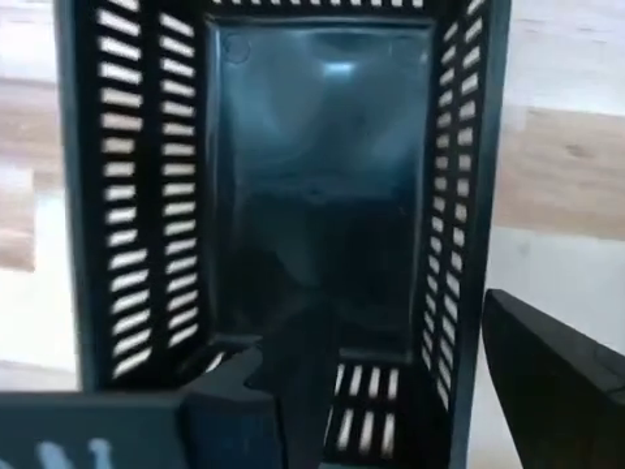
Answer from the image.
what in-plane offset gets the end effector aligned with the loose black basket near x=315, y=170 in the wrist cam view
Tell me briefly.

0.03 m left and 0.02 m up in the gripper's frame.

how far do I still have to push forward to be even with the loose black basket near x=315, y=170
Tell me briefly.

Still 0.06 m.

